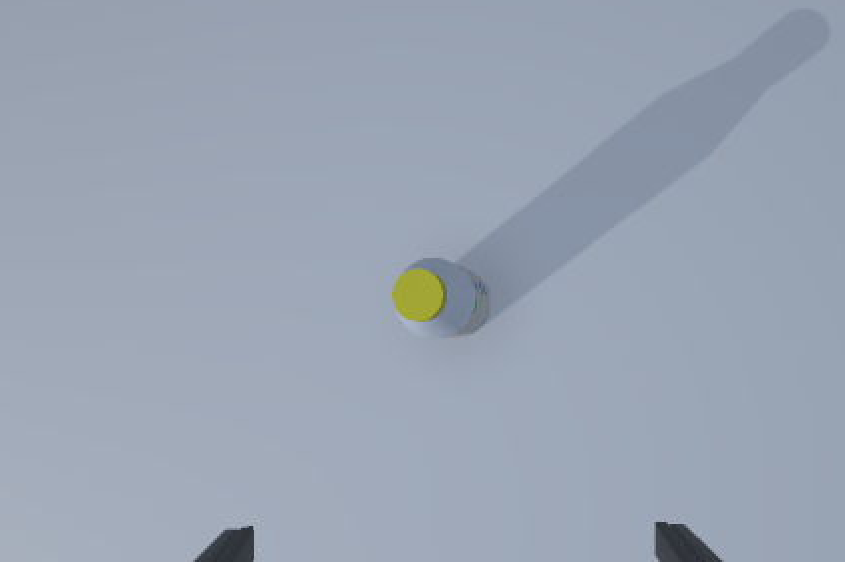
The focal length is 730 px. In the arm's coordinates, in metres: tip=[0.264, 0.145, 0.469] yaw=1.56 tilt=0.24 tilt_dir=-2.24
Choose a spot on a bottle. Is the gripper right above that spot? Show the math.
Bottle: at (440, 298)
Where the gripper would land: (557, 381)
Gap right in the picture ≈ -0.058 m
Gap up in the picture ≈ 0.055 m
Picture right, in the arm's axes = (cos(yaw), sin(yaw)) = (cos(1.56), sin(1.56)) = (0.011, 1.000)
Picture up, in the arm's axes = (-sin(yaw), cos(yaw)) = (-1.000, 0.011)
Move = gap right × picture right + gap up × picture up = -0.058 × (0.011, 1.000) + 0.055 × (-1.000, 0.011) = (-0.056, -0.057) m
New position = tip + move = (0.264, 0.145) + (-0.056, -0.057) = (0.208, 0.088) m
Length of the move = √((-0.056)² + (-0.057)²) = 0.080 m
Lined up (within 0.02 m)? 0.080 ≥ 0.02, so no
